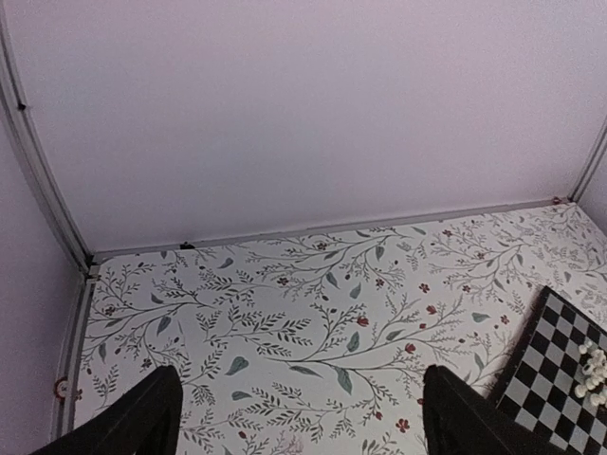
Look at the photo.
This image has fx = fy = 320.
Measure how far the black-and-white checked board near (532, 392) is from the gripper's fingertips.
My estimate: 16.0 in.
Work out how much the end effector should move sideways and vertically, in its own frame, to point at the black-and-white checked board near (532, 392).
It's 11.9 in right and 9.7 in down in the gripper's frame.
